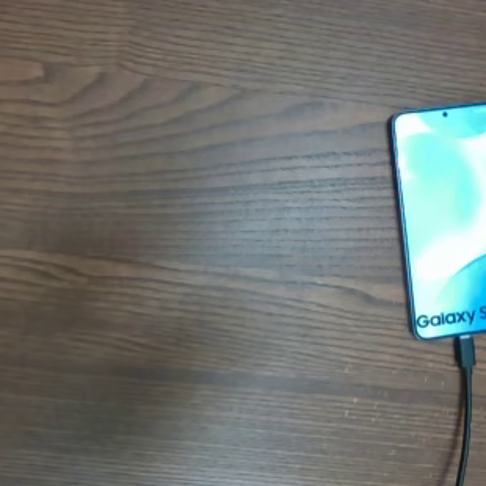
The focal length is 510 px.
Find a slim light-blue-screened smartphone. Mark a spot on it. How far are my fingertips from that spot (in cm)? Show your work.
Where the fingertips would meet: at (224, 463), depth ≈ 9.5 cm
Slim light-blue-screened smartphone: at (446, 138), depth ≈ 34.4 cm
Ahead = object depth - fingertip depth = 34.4 - 9.5 = 24.9 cm
Right of the fingertips ≈ 14.8 cm
Down from the fingertips ≈ -13.2 cm
Distance = sqrt(ahead^2 + right^2 + down^2) = sqrt(24.9^2 + 14.8^2 + (-13.2)^2) = 31.8 cm
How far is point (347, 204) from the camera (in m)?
0.35
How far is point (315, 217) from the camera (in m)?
0.35
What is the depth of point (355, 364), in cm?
35.9
